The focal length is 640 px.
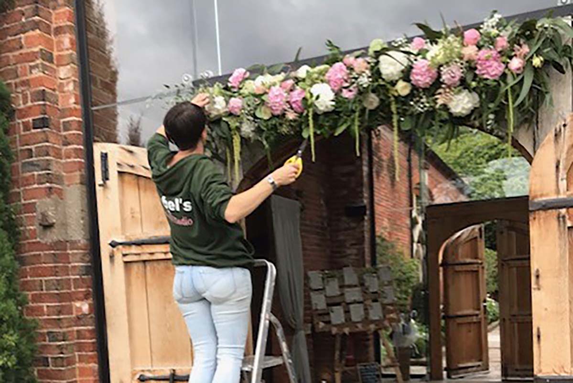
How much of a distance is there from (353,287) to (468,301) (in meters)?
2.37

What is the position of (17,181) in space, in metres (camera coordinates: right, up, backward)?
(-1.56, 0.06, -3.71)

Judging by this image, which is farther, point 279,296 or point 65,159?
point 279,296

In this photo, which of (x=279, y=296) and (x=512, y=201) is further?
(x=512, y=201)

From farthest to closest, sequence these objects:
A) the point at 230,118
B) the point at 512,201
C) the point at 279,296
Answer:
the point at 512,201 → the point at 279,296 → the point at 230,118

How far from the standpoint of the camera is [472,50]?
2.69m

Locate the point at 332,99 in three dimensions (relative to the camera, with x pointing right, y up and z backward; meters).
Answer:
(0.21, 0.43, -2.97)

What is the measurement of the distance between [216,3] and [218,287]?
1.76 m

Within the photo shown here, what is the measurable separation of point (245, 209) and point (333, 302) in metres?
4.35

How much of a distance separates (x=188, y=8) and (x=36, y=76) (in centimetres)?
95

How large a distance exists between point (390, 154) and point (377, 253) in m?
1.33

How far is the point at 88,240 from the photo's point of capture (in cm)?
368

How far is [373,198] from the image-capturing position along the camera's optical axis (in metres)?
7.56

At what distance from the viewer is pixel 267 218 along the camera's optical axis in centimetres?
571

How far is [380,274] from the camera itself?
686 cm

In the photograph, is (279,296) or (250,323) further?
(279,296)

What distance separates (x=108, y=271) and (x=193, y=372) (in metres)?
1.17

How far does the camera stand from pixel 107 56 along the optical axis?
12.4 ft

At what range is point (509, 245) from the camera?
771cm

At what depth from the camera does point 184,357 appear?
11.2ft

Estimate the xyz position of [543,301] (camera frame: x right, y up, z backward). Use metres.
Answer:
(1.06, -0.45, -2.63)

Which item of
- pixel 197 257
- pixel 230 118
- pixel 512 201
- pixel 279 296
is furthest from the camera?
pixel 512 201

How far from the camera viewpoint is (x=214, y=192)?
233cm
